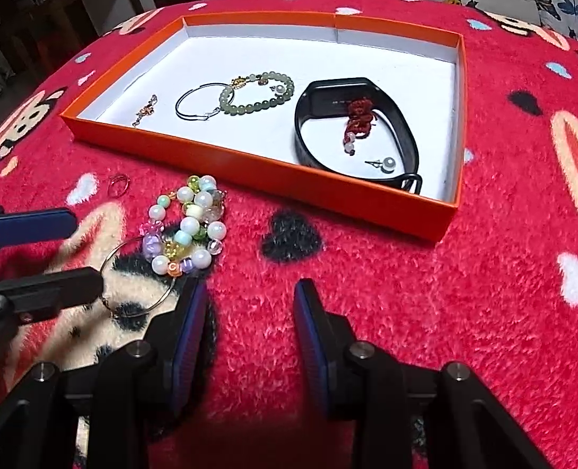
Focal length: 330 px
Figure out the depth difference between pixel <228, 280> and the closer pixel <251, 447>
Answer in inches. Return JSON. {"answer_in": 1.7}
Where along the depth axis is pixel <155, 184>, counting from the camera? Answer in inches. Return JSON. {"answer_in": 7.6}
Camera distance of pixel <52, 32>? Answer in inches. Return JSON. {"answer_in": 68.1}
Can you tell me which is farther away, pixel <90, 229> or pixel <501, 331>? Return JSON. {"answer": "pixel <90, 229>"}
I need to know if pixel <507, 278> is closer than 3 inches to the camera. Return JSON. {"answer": false}
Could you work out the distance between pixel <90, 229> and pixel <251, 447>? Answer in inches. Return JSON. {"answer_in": 6.3}
